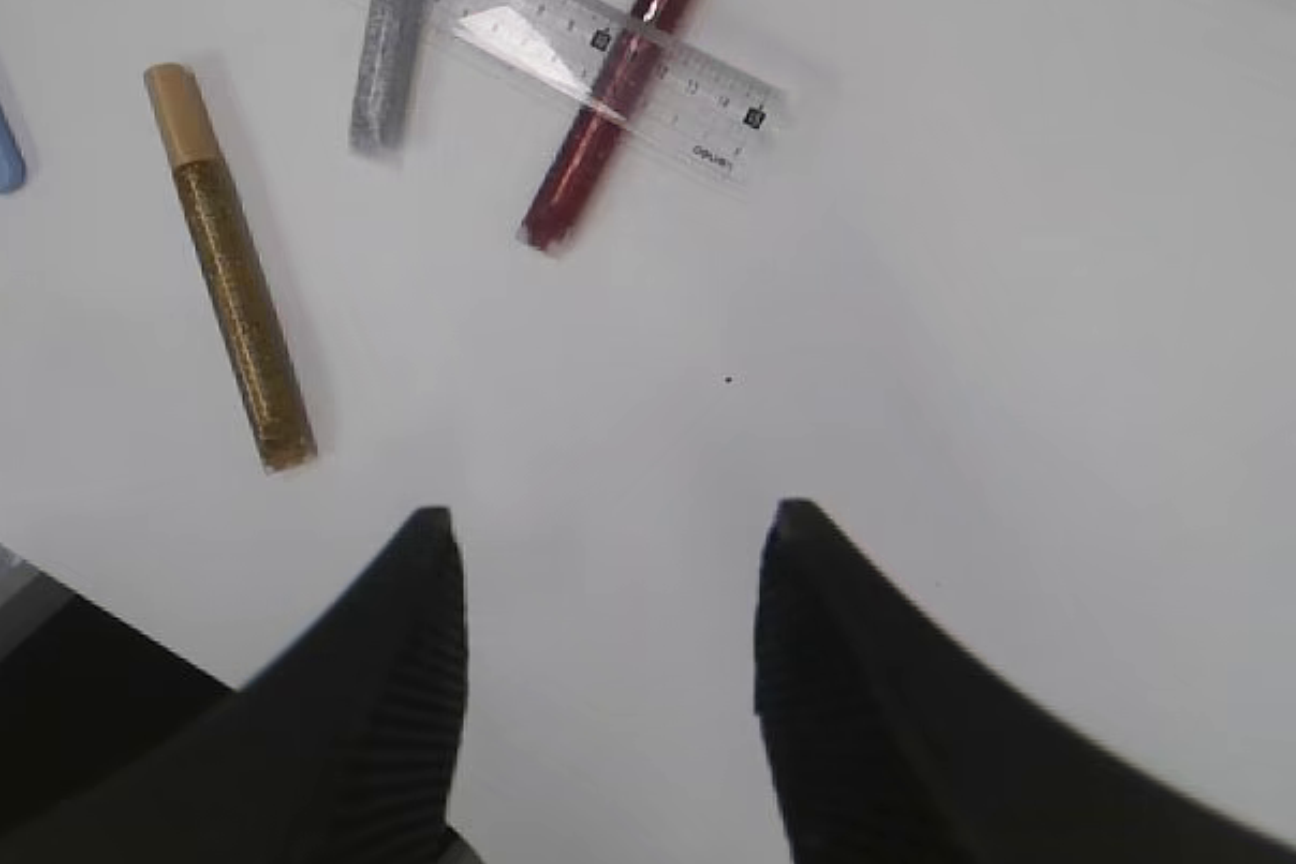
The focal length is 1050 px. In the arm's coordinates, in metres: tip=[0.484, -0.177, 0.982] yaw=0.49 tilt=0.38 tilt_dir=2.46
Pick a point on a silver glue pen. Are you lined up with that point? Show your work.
Silver glue pen: at (398, 16)
Going straight down, the gripper lands at: (692, 351)
Offset right in the picture ≈ -0.087 m
Offset up in the picture ≈ 0.100 m
Picture right, in the arm's axes = (cos(yaw), sin(yaw)) = (cos(0.49), sin(0.49)) = (0.882, 0.471)
Picture up, in the arm's axes = (-sin(yaw), cos(yaw)) = (-0.471, 0.882)
Move = offset right · picture right + offset up · picture up = -0.087 · (0.882, 0.471) + 0.100 · (-0.471, 0.882) = (-0.124, 0.047) m
Target = tip + move = (0.484, -0.177) + (-0.124, 0.047) = (0.360, -0.130) m
Distance to move = √((-0.124)² + 0.047²) = 0.133 m
Lined up (within 0.02 m)? 0.133 ≥ 0.02, so no
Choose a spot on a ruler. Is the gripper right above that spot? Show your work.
Ruler: at (707, 112)
Going straight down, the gripper lands at: (692, 351)
Offset right in the picture ≈ 0.004 m
Offset up in the picture ≈ 0.069 m
Picture right, in the arm's axes = (cos(yaw), sin(yaw)) = (cos(0.49), sin(0.49)) = (0.882, 0.471)
Picture up, in the arm's axes = (-sin(yaw), cos(yaw)) = (-0.471, 0.882)
Move = offset right · picture right + offset up · picture up = 0.004 · (0.882, 0.471) + 0.069 · (-0.471, 0.882) = (-0.029, 0.063) m
Target = tip + move = (0.484, -0.177) + (-0.029, 0.063) = (0.455, -0.114) m
Distance to move = √((-0.029)² + 0.063²) = 0.069 m
Lined up (within 0.02 m)? 0.069 ≥ 0.02, so no
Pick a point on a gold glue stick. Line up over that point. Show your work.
Gold glue stick: at (215, 219)
Going straight down, the gripper lands at: (692, 351)
Offset right in the picture ≈ -0.145 m
Offset up in the picture ≈ 0.040 m
Picture right, in the arm's axes = (cos(yaw), sin(yaw)) = (cos(0.49), sin(0.49)) = (0.882, 0.471)
Picture up, in the arm's axes = (-sin(yaw), cos(yaw)) = (-0.471, 0.882)
Move = offset right · picture right + offset up · picture up = -0.145 · (0.882, 0.471) + 0.040 · (-0.471, 0.882) = (-0.147, -0.033) m
Target = tip + move = (0.484, -0.177) + (-0.147, -0.033) = (0.337, -0.210) m
Distance to move = √((-0.147)² + (-0.033)²) = 0.151 m
Lined up already (within 0.02 m)? 0.151 ≥ 0.02, so no
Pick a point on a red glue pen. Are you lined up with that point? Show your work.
Red glue pen: at (569, 187)
Going straight down, the gripper lands at: (692, 351)
Offset right in the picture ≈ -0.035 m
Offset up in the picture ≈ 0.048 m
Picture right, in the arm's axes = (cos(yaw), sin(yaw)) = (cos(0.49), sin(0.49)) = (0.882, 0.471)
Picture up, in the arm's axes = (-sin(yaw), cos(yaw)) = (-0.471, 0.882)
Move = offset right · picture right + offset up · picture up = -0.035 · (0.882, 0.471) + 0.048 · (-0.471, 0.882) = (-0.053, 0.026) m
Target = tip + move = (0.484, -0.177) + (-0.053, 0.026) = (0.431, -0.151) m
Distance to move = √((-0.053)² + 0.026²) = 0.059 m
Lined up (within 0.02 m)? 0.059 ≥ 0.02, so no
